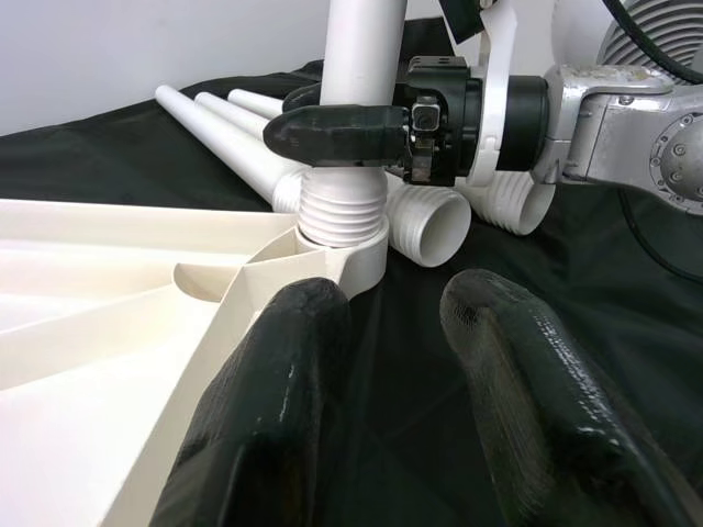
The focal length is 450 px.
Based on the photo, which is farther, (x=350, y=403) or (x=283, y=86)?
(x=283, y=86)

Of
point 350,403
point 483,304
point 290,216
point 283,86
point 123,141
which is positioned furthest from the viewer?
point 283,86

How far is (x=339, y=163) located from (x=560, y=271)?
137 mm

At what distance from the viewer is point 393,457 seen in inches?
6.14

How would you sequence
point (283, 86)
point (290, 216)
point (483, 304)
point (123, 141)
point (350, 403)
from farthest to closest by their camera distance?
point (283, 86) → point (123, 141) → point (290, 216) → point (350, 403) → point (483, 304)

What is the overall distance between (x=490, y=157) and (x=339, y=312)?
0.449 feet

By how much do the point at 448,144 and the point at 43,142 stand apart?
458 mm

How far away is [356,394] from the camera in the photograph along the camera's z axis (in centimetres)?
17.9

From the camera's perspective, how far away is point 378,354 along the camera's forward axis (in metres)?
0.196

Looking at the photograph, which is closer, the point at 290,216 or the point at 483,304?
the point at 483,304

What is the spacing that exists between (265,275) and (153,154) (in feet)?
0.849

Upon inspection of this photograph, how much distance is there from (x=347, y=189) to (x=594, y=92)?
0.375ft

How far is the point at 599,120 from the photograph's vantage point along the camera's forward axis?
0.191 metres

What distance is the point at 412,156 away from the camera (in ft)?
0.644

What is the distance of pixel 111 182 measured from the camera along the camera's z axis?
36.2 cm

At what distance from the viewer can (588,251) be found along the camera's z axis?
0.258 meters

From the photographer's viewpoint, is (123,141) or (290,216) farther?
(123,141)

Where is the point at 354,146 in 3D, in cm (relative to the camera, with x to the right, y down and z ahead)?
(-0.2, -5.0, 18.9)

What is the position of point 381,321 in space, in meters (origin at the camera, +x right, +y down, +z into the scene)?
(0.011, 0.028, 0.213)

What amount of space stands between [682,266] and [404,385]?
17.6 centimetres

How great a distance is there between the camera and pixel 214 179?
0.356 m

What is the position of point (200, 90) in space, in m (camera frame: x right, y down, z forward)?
(-0.210, -0.230, 0.585)

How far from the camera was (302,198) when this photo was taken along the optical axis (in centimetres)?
22.8
